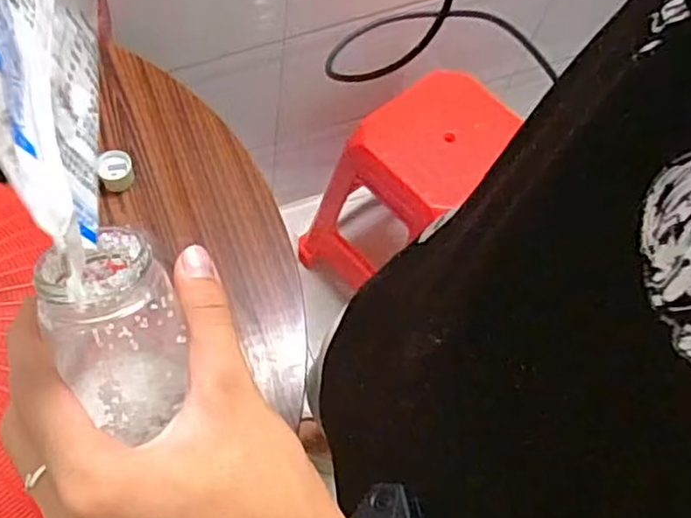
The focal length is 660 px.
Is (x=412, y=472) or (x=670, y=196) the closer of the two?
(x=670, y=196)

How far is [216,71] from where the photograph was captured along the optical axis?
145.5 centimetres

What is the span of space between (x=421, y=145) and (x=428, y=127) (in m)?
0.046

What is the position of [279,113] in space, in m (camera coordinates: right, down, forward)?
(-0.175, -0.358, 1.711)

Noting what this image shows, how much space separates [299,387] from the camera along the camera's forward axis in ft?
2.882

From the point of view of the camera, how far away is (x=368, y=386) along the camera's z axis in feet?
2.009

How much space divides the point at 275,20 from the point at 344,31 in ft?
0.582

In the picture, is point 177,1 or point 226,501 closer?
point 226,501

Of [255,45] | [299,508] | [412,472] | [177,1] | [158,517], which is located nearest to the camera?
[158,517]

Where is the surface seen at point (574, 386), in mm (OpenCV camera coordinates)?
(158, 94, 509)

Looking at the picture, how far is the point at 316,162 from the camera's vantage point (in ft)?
6.550

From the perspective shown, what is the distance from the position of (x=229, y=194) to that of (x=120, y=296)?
820 mm

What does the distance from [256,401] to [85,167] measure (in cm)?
10.7

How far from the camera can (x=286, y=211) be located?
6.673 ft

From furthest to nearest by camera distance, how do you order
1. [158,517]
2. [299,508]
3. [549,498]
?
[549,498], [299,508], [158,517]

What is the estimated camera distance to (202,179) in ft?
3.372

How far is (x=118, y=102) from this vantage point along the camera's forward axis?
1077 millimetres

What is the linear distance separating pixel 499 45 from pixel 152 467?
1726 millimetres

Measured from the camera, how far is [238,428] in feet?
0.761

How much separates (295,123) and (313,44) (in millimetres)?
310

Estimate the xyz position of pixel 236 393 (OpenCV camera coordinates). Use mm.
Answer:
(-41, 50, 239)

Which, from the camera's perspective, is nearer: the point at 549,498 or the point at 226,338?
the point at 226,338

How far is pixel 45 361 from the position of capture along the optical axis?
0.230 m
